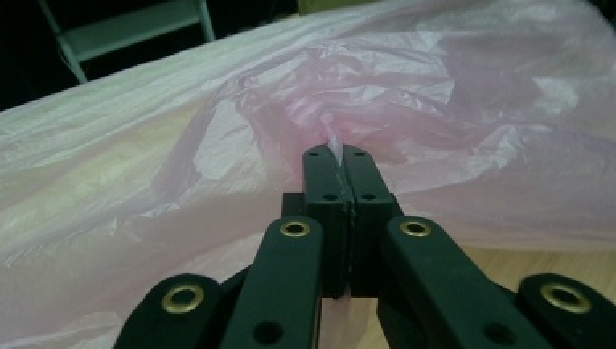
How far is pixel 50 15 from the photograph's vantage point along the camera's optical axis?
4.894ft

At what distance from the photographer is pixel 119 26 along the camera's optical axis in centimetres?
177.1

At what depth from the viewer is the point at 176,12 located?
1.94m

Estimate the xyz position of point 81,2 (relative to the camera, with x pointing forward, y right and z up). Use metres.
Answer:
(1.699, -1.133, 0.861)

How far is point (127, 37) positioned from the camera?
5.888 feet

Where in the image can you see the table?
[528,262]

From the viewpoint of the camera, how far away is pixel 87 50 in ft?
5.52

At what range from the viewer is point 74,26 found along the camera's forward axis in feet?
5.65

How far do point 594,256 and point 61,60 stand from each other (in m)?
2.08

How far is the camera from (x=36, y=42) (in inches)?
62.78

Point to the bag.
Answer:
[164, 163]

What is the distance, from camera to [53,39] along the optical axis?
1.61m

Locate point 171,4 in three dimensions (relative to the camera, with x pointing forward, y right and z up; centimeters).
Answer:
(191.9, -76.6, 95.7)
